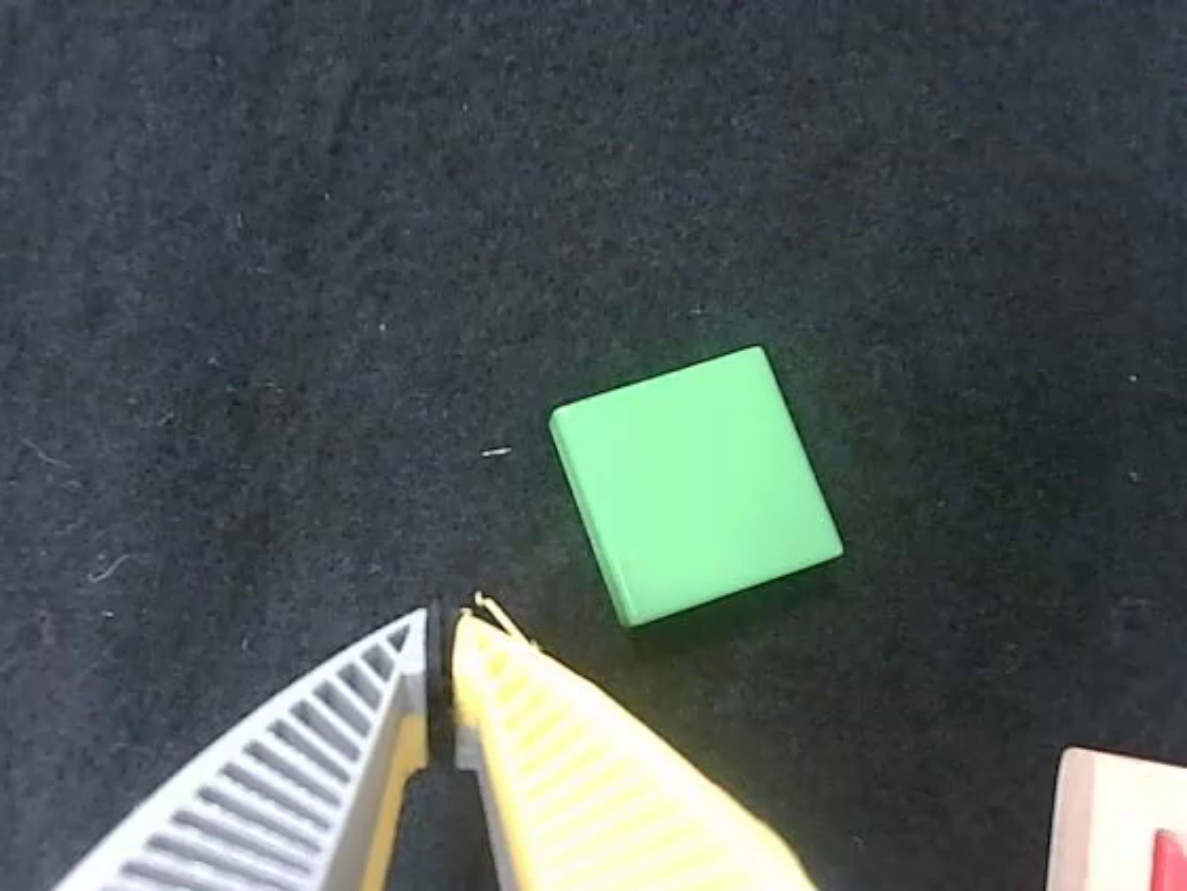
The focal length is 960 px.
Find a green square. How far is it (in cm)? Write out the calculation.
Pixel: (695, 486)
Endpoints: (583, 522), (801, 447)
Apparent size = sqrt((801 - 583)^2 + (522 - 447)^2) = 231 px
True size: about 3.5 cm
Distance = focal length * true size / apparent size = 960 * 3.5 / 231 = 14.5 cm
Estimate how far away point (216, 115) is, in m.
0.160
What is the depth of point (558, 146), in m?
0.162
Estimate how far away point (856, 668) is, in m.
0.150
